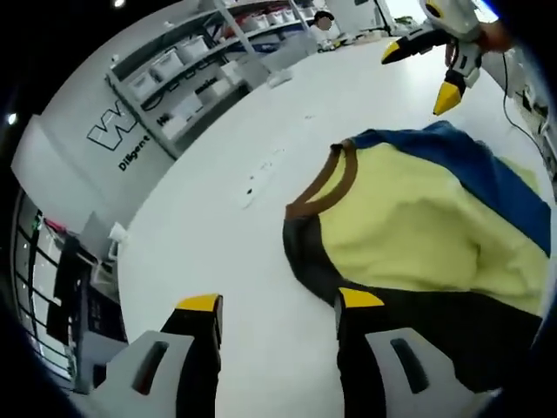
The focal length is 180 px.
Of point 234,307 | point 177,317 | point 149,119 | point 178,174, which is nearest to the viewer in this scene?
point 177,317

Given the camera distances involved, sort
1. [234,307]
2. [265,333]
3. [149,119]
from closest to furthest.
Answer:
[265,333]
[234,307]
[149,119]

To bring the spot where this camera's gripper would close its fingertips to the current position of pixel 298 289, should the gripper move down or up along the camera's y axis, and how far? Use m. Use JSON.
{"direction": "down", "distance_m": 0.039}

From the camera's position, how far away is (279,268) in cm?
21.6

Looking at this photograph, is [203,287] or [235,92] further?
[235,92]

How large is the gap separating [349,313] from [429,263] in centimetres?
12.9

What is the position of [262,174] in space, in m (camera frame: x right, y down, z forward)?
(-0.037, -0.064, 0.341)

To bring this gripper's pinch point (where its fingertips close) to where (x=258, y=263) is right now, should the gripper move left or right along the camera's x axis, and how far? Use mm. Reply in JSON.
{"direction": "left", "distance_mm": 30}

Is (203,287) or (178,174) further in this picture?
(178,174)

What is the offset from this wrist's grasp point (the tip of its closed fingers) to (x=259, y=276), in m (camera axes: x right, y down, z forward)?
(-0.026, 0.035, 0.097)

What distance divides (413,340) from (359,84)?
58.5 cm

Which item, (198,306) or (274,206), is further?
(274,206)

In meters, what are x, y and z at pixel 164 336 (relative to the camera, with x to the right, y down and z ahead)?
(-0.050, 0.054, 0.052)

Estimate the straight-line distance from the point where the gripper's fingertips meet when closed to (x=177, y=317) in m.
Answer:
0.074

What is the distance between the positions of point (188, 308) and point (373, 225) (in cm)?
18.9

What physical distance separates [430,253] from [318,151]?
23.9cm

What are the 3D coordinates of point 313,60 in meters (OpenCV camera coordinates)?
(0.194, -0.919, 0.866)

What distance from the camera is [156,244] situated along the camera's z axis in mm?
393

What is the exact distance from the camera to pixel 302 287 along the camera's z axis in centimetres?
19.0

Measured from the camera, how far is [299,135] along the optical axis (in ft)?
1.204

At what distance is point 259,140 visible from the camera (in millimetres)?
432

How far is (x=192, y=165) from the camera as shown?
0.562 meters

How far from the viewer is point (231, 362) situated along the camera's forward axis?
0.162 metres

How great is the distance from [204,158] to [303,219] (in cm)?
46.1

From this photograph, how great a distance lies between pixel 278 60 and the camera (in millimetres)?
984

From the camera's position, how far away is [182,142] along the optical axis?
1.927 metres

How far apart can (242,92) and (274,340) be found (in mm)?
2778
